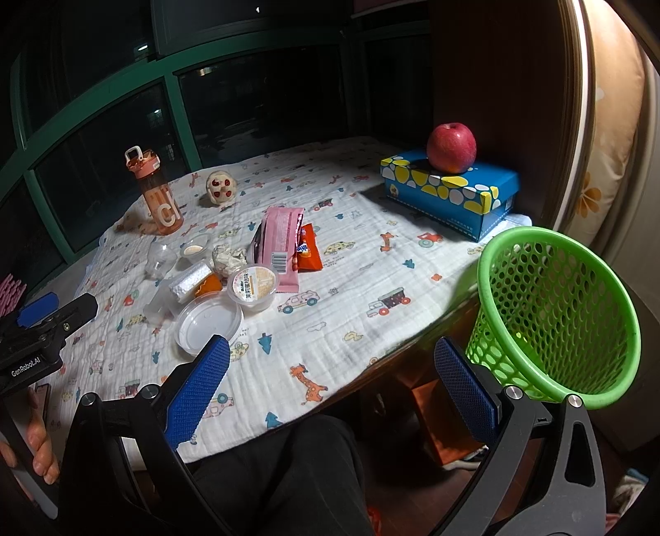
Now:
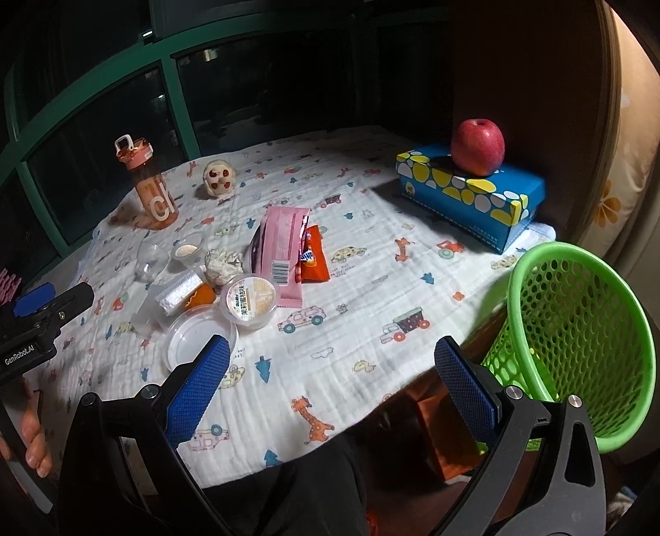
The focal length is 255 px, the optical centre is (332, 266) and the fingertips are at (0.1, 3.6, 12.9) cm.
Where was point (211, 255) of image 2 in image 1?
[218, 249]
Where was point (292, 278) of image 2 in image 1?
[289, 266]
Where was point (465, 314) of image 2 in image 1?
[442, 291]
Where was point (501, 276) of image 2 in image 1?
[476, 260]
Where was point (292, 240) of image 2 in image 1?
[289, 234]
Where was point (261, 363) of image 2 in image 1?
[263, 338]
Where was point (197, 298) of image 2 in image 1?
[206, 287]
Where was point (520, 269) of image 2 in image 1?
[490, 249]
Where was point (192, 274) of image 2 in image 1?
[201, 265]
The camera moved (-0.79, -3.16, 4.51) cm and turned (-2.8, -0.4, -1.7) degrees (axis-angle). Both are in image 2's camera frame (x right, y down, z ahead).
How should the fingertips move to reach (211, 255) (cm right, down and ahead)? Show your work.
Match in image 1: (218, 249)
Lens distortion: small
Without the rotation = (218, 249) rotated by (2.8, 0.4, 1.7) degrees = (220, 233)
Shift in y = 233 − 255 = -22 px
Pixels from centre = 233 − 266 = -33 px
Depth = (focal length × move down − pixels from centre × move ahead) ÷ shift = (255 × (-3.16) − (-33) × 4.51) ÷ (-22) = (-805.8 − (-148.83)) ÷ (-22) = -656.97 ÷ (-22) = 29.9 cm
Right of the camera ≈ -15.4 cm
Down from the camera ≈ -1.4 cm
From the fingertips = (right, down, depth) − fingertips = (-15.4, -1.4, 29.9) − (0.1, 3.6, 12.9) = (-15.5, -5.0, 17.0) cm
Would the fingertips close on that exact spot? no
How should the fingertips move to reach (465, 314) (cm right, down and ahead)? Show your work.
Match in image 1: (442, 291)
Lens distortion: too large to triangulate
Depth ≈ 24.7 cm
Right of the camera ≈ 14.5 cm
Down from the camera ≈ 5.3 cm
From the fingertips = (right, down, depth) − fingertips = (14.5, 5.3, 24.7) − (0.1, 3.6, 12.9) = (14.4, 1.7, 11.8) cm
Would the fingertips close on that exact spot? no
